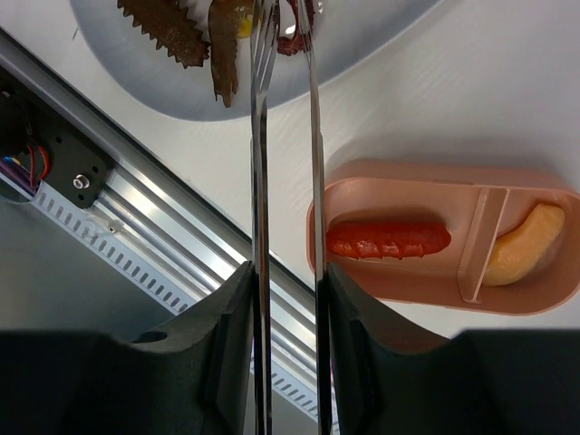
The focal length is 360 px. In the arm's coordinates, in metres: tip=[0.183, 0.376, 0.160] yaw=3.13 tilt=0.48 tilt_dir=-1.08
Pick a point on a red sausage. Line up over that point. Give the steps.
Red sausage: pixel (391, 241)
Going straight down, the gripper lands at: (331, 175)
Offset right in the picture ≈ 0.047 m
Offset up in the picture ≈ -0.046 m
Picture right, in the arm's axes = (cos(yaw), sin(yaw)) = (cos(3.13), sin(3.13)) = (-1.000, 0.012)
Picture up, in the arm's axes = (-sin(yaw), cos(yaw)) = (-0.012, -1.000)
Move = offset right × picture right + offset up × picture up = 0.047 × (-1.000, 0.012) + (-0.046) × (-0.012, -1.000) = (-0.046, 0.047) m
New position = tip + move = (0.183, 0.376) + (-0.046, 0.047) = (0.137, 0.423) m
Distance to move = √((-0.046)² + 0.047²) = 0.066 m
Lined up to begin with (within 0.02 m)? 0.066 ≥ 0.02, so no
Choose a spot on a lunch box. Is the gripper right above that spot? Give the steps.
Lunch box: pixel (426, 169)
Going straight down, the gripper lands at: (331, 175)
Offset right in the picture ≈ 0.065 m
Offset up in the picture ≈ 0.006 m
Picture right, in the arm's axes = (cos(yaw), sin(yaw)) = (cos(3.13), sin(3.13)) = (-1.000, 0.012)
Picture up, in the arm's axes = (-sin(yaw), cos(yaw)) = (-0.012, -1.000)
Move = offset right × picture right + offset up × picture up = 0.065 × (-1.000, 0.012) + 0.006 × (-0.012, -1.000) = (-0.065, -0.005) m
New position = tip + move = (0.183, 0.376) + (-0.065, -0.005) = (0.118, 0.371) m
Distance to move = √((-0.065)² + (-0.005)²) = 0.065 m
Lined up (within 0.02 m)? 0.065 ≥ 0.02, so no
